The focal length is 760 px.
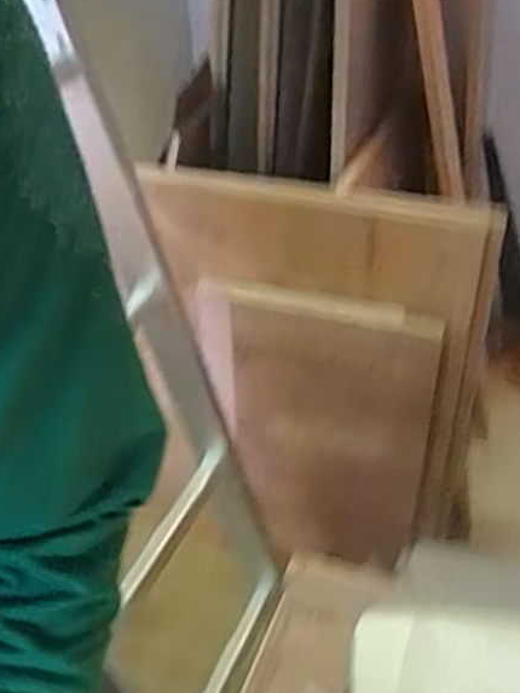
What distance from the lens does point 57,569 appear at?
340mm

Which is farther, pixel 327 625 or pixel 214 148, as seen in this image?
pixel 214 148

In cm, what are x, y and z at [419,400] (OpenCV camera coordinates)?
(22.0, 7.6, 103.9)

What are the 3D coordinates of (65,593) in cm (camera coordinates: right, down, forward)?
(-8.8, 11.3, 34.3)

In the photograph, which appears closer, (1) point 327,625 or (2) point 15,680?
(2) point 15,680

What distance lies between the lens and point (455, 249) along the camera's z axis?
951mm

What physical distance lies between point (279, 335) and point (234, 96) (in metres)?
0.470

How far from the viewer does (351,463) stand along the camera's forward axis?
1.128 meters

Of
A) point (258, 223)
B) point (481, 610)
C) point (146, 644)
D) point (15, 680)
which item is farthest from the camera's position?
point (146, 644)

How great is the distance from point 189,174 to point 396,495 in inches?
21.57

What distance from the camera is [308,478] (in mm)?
1169

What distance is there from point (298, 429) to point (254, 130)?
52.9 cm

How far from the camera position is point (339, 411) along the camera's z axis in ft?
3.664

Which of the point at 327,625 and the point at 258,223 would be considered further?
the point at 258,223

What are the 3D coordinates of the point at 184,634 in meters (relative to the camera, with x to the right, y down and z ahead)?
(-0.137, 0.523, 1.356)

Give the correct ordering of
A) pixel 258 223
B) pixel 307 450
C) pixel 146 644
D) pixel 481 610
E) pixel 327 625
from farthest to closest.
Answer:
pixel 146 644 > pixel 307 450 > pixel 258 223 > pixel 327 625 > pixel 481 610

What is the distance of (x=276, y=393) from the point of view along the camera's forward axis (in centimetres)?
115.8

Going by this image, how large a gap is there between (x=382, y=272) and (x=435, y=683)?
541 mm

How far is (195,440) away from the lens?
1.017 meters

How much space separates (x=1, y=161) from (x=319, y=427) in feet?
3.208

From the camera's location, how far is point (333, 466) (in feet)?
3.758

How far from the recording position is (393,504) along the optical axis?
1.100 metres
